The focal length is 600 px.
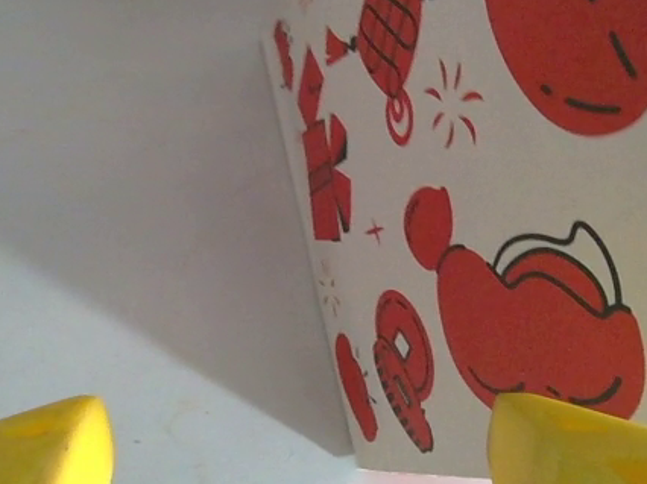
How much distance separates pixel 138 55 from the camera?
27.5cm

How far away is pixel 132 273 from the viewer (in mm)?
242

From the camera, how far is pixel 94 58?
10.52 inches

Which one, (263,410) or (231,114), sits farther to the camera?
(231,114)

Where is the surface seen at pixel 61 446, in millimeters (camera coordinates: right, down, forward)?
(-34, 26, 77)

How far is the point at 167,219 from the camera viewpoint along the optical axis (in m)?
0.254

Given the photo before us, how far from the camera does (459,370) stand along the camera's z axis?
167 mm

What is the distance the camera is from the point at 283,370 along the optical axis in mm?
249

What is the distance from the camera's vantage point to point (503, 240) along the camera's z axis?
0.466 ft

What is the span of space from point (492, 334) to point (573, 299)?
0.098ft

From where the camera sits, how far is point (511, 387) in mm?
148

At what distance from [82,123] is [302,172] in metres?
0.100

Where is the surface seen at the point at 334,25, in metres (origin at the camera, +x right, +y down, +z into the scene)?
(0.004, -0.079, 0.212)

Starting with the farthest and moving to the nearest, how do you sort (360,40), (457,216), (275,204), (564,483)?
1. (275,204)
2. (360,40)
3. (457,216)
4. (564,483)

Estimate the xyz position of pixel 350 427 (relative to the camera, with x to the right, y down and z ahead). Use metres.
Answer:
(0.010, 0.075, 0.249)

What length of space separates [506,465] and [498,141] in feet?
0.244

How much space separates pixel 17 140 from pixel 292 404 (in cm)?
16.0

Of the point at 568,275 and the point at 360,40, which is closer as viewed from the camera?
the point at 568,275

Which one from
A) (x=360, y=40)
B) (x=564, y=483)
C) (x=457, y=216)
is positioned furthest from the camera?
(x=360, y=40)

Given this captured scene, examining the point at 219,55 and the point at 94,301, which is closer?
the point at 94,301

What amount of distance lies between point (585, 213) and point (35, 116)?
8.87 inches

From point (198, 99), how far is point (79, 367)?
5.17 inches

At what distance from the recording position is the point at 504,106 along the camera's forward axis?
0.441 ft
